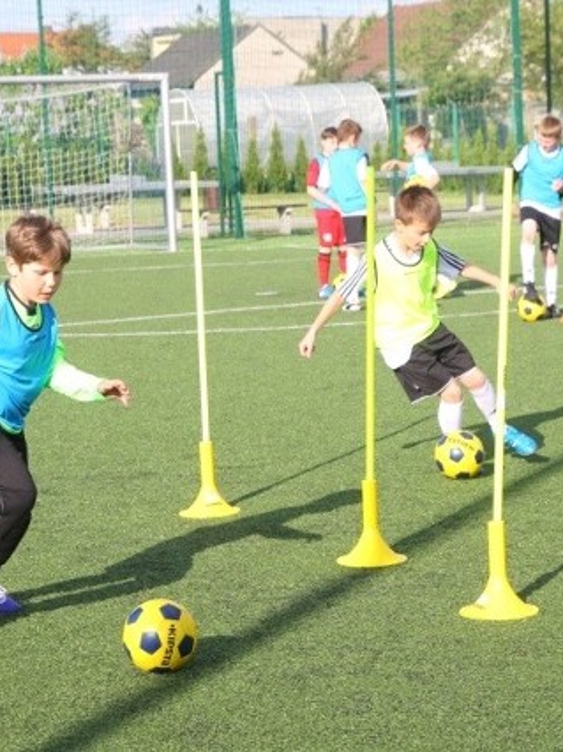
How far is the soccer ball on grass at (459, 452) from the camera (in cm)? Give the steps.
Opposite edges: (433, 455), (485, 455)
True size ≈ 24.7 cm
Apparent size = 485 - 433 = 52 px
Focal length ≈ 1650 px
Distance from the camera = focal length × true size / apparent size = 1650 × 24.7 / 52 = 783.8 cm
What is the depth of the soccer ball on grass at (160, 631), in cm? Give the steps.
Opposite edges: (121, 635), (198, 635)
True size ≈ 23.4 cm
Apparent size = 198 - 121 = 77 px
Distance from the camera = focal length × true size / apparent size = 1650 × 23.4 / 77 = 501.4 cm
